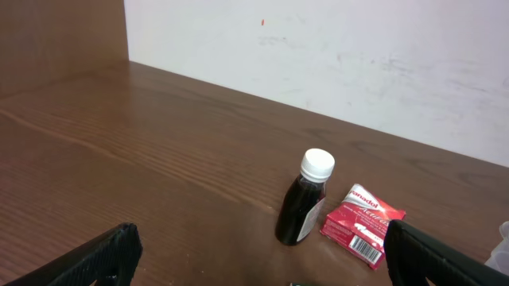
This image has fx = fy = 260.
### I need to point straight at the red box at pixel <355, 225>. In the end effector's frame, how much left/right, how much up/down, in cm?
11.2 right and 13.5 down

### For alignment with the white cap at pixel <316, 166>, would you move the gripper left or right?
right

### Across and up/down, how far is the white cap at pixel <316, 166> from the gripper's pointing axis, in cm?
5.7 right and 5.2 down

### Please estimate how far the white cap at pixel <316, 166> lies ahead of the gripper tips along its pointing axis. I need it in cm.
13.5

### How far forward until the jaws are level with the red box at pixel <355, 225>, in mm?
146

